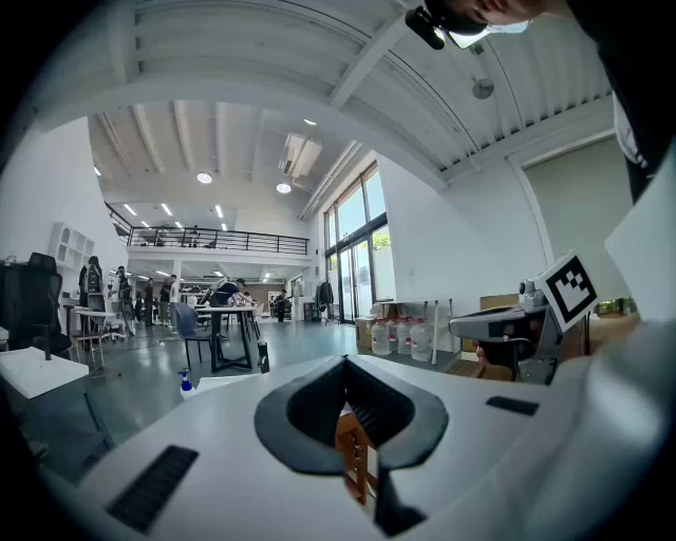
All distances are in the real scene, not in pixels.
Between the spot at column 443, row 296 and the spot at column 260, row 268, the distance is 6.32 m.
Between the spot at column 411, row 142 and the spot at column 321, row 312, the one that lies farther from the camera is the spot at column 321, row 312.
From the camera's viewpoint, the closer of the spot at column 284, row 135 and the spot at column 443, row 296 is the spot at column 443, row 296.
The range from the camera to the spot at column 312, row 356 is 2.20 m.
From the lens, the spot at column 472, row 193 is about 1.67 m away.
